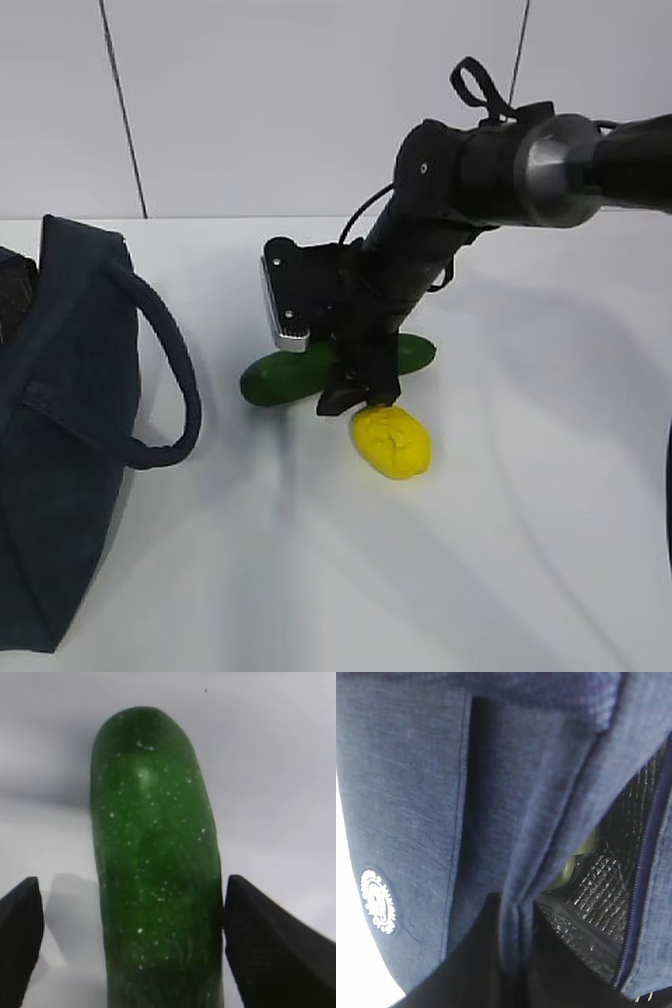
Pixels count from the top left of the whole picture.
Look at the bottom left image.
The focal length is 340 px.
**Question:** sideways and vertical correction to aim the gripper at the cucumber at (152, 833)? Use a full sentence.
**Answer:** To line the gripper up with the cucumber at (152, 833), it should move 1 cm to the right and 3 cm up.

